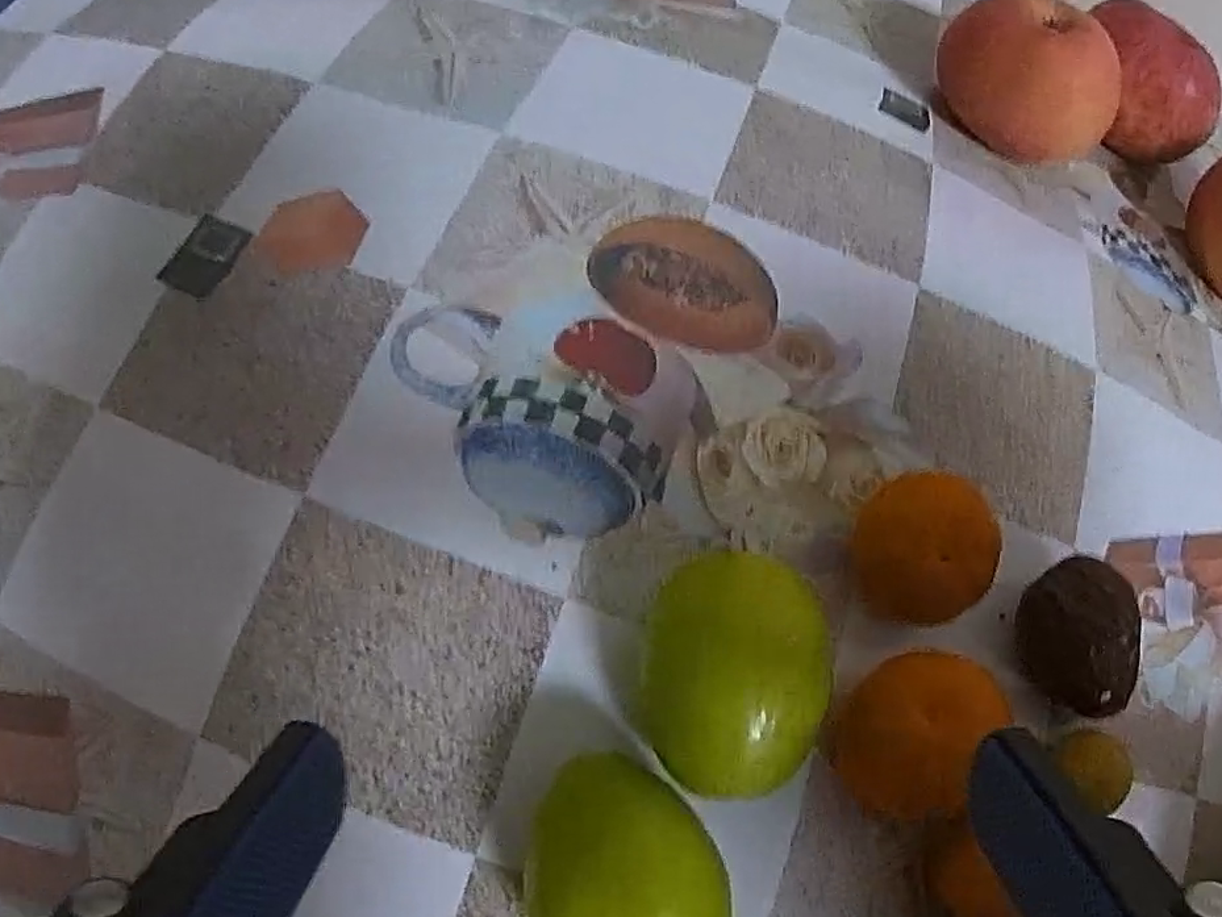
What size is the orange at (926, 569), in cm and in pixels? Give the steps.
True span ≈ 3.6 cm
Edges: (926, 470), (926, 624)
Apparent span = 624 - 470 = 154 px
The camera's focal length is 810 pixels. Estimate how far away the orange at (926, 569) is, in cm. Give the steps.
Depth = focal length * true span / apparent span = 810 * 3.6 / 154 = 18.9 cm
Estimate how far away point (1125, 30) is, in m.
0.256
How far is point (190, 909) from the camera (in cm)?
6.0
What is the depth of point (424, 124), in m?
0.220
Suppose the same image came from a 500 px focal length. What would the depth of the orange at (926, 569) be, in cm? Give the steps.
Depth = focal length * true span / apparent span = 500 * 3.6 / 154 = 11.7 cm
